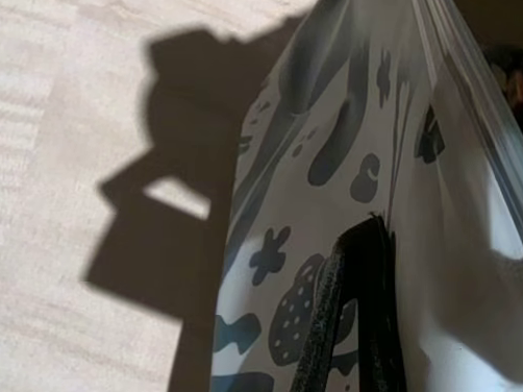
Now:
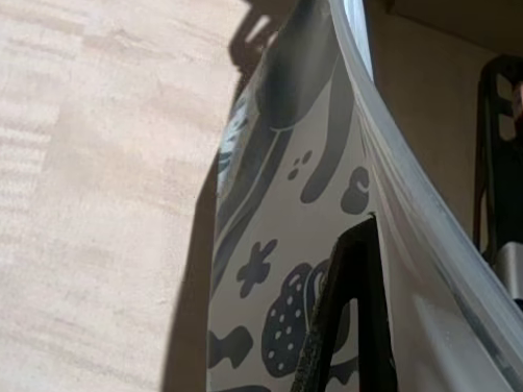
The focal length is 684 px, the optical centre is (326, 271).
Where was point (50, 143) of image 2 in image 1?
[43, 117]
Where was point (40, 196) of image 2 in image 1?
[32, 174]
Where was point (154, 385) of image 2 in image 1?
[153, 376]
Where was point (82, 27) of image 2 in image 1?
out of view
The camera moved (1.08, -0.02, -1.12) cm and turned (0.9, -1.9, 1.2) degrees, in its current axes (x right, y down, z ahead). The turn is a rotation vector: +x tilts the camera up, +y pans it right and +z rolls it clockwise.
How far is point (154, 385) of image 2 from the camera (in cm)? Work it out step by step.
In image 1: (153, 376)
Lens distortion: small
Without the rotation = (153, 376) rotated by (-0.9, 1.9, -1.2) degrees = (179, 390)
Shift in x = 179 - 154 = 25 px
Pixels from centre = 179 - 326 = -147 px
Depth = (focal length · move right - pixels from centre · move ahead) / shift = (684 · 1.08 - (-147) · (-1.12)) / 25 = (738.72 - 164.64) / 25 = 574.08 / 25 = 23.0 cm
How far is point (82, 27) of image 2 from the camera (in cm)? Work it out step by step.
In image 1: out of view, so can't triangulate
Depth by eye ≈ 28.0 cm
